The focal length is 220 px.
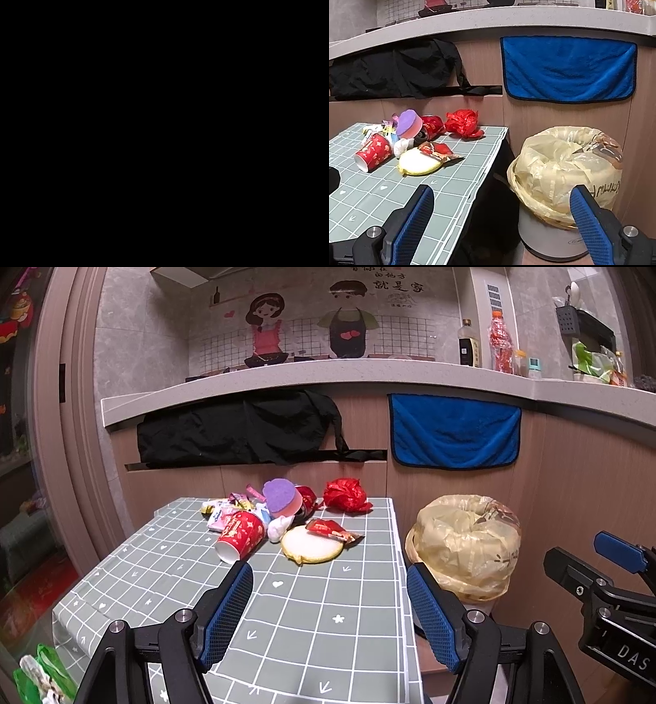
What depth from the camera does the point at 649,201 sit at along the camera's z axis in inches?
17.25

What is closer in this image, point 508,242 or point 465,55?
point 465,55

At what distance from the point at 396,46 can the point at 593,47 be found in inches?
22.35

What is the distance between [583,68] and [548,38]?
115 mm

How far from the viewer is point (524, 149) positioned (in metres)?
0.463

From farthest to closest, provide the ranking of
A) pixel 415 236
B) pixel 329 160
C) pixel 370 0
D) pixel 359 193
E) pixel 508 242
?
pixel 370 0 > pixel 508 242 > pixel 329 160 > pixel 359 193 > pixel 415 236

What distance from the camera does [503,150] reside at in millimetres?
617

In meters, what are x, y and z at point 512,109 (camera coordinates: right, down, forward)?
(0.054, -0.063, 0.592)

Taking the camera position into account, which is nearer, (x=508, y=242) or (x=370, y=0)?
(x=508, y=242)

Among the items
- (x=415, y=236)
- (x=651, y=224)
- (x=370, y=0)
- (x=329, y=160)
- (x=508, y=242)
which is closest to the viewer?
(x=415, y=236)

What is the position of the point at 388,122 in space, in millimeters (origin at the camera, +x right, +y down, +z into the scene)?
(-312, -28, 599)

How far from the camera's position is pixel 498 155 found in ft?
1.659

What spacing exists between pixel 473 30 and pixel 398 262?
1.825 feet

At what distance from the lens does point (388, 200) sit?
350 mm

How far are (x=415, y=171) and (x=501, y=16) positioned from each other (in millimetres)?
410

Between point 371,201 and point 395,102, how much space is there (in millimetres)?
420

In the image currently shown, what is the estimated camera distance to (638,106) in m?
0.496

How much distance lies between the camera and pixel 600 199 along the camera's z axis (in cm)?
36.4

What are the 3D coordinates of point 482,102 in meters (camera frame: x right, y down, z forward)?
(-0.029, -0.085, 0.604)

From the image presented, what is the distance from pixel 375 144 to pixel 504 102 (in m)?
0.351

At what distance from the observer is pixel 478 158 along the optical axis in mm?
473

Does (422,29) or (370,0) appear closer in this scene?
(422,29)

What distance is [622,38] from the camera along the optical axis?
439 millimetres
